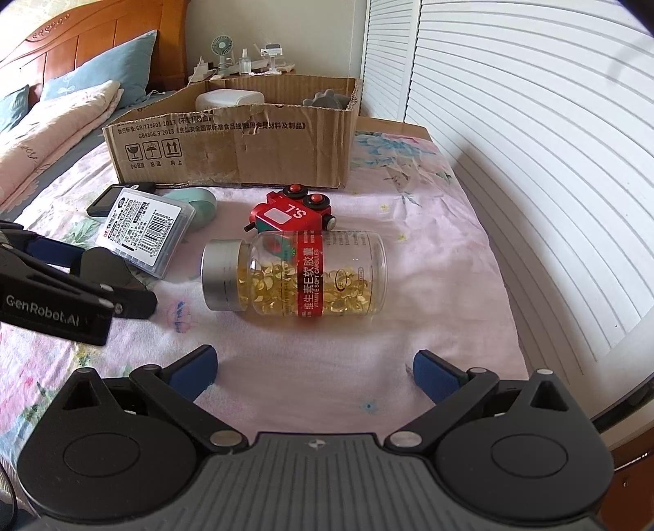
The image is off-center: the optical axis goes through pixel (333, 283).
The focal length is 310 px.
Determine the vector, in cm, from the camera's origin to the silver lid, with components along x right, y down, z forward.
(-4.9, -0.4, 14.5)

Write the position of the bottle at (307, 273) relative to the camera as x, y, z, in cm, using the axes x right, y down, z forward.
(-0.5, -0.3, 14.3)

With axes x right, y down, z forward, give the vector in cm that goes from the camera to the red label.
(-0.4, -1.8, 14.7)

